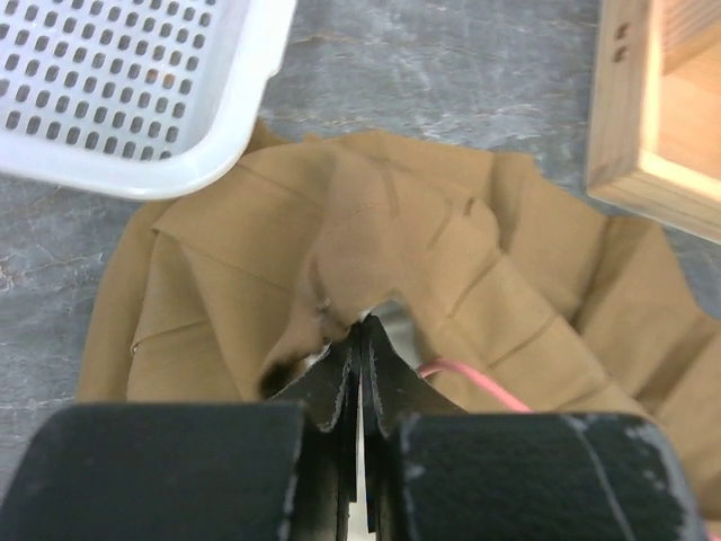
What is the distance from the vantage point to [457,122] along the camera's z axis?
1.037ft

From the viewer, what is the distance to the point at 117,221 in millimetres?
243

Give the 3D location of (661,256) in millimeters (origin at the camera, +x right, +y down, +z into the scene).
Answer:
(215, -11, 319)

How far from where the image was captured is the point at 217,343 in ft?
0.714

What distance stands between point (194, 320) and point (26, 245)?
0.100 meters

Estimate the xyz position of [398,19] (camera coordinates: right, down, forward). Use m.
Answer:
(0.023, -0.182, 0.317)

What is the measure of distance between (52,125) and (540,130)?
0.320 m

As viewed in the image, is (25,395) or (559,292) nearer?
(25,395)

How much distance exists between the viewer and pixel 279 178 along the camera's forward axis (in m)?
0.224

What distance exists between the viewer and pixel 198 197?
220mm

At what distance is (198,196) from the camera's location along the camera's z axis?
0.220 meters

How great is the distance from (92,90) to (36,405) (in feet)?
0.562

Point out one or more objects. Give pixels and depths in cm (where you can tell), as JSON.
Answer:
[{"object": "tan skirt", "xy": [372, 215], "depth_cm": 18.3}, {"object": "white perforated basket", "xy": [114, 91], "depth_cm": 24.7}, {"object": "thin pink hanger", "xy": [489, 386]}, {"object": "shallow wooden tray", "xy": [653, 113], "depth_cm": 30.1}]

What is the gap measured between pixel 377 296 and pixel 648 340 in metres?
0.256

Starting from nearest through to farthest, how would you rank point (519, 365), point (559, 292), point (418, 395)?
1. point (418, 395)
2. point (519, 365)
3. point (559, 292)

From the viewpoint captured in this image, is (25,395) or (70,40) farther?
(70,40)

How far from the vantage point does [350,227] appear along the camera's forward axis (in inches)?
7.10

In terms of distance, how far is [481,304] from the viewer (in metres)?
0.211
